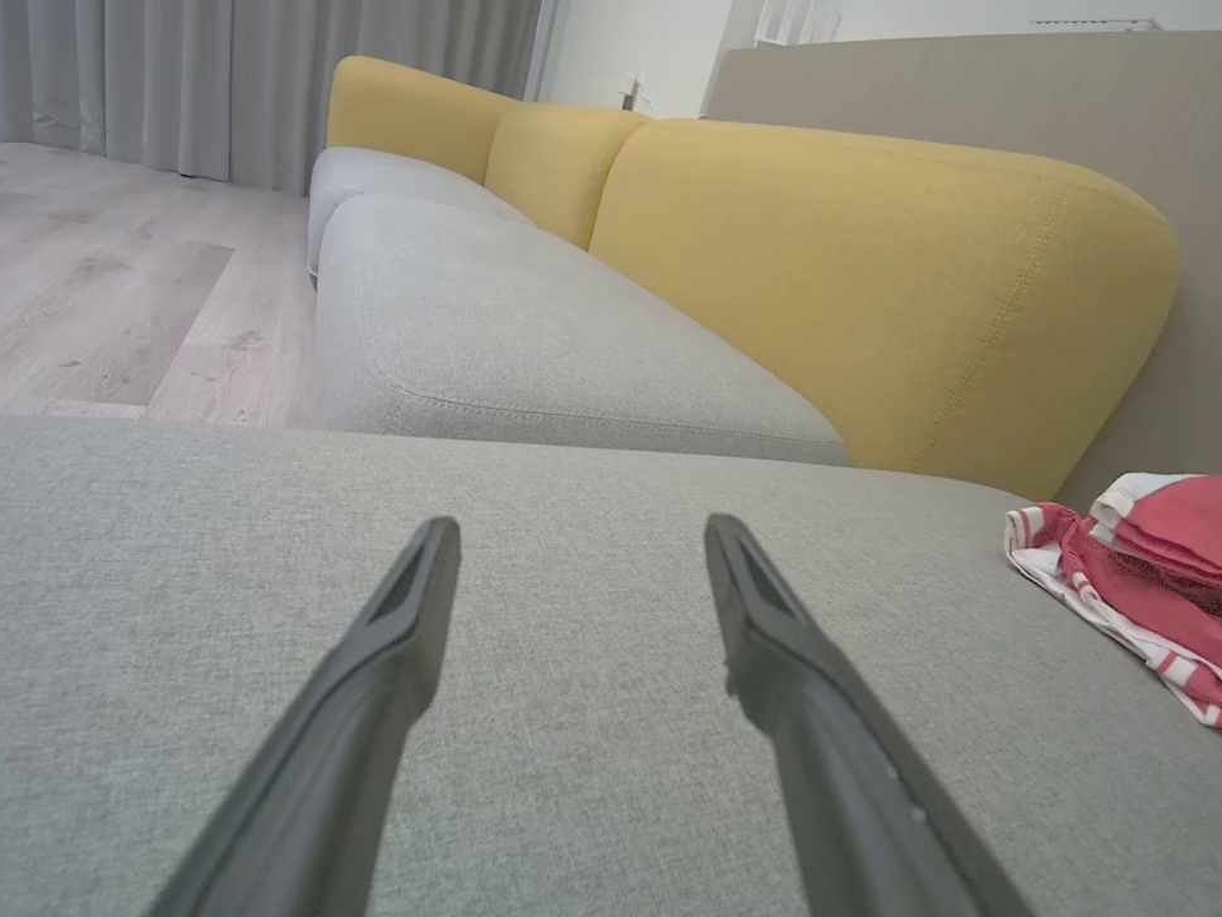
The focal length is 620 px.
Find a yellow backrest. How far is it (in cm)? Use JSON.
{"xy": [937, 278], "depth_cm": 68.4}
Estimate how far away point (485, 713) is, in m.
0.182
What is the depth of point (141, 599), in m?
0.189
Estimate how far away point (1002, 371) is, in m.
0.655
